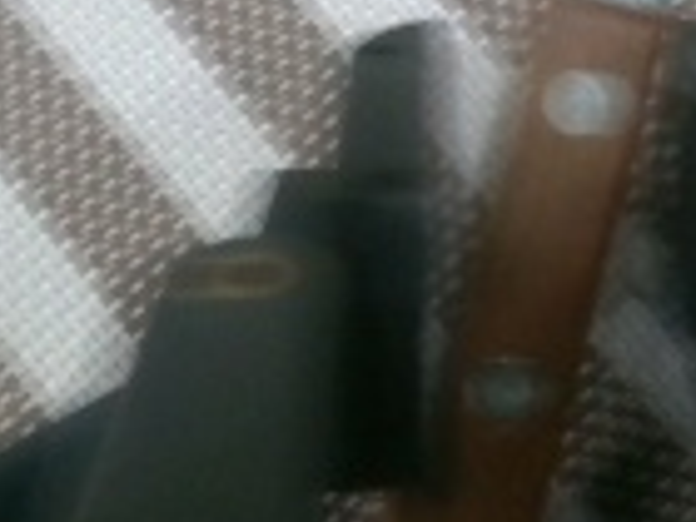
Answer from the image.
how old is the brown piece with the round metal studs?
The photo doesn't show its age, so I can't tell.
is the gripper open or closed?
can't tell from this view
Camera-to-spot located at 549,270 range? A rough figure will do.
Roughly 91 millimetres
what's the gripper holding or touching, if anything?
unclear, no definite grip visible
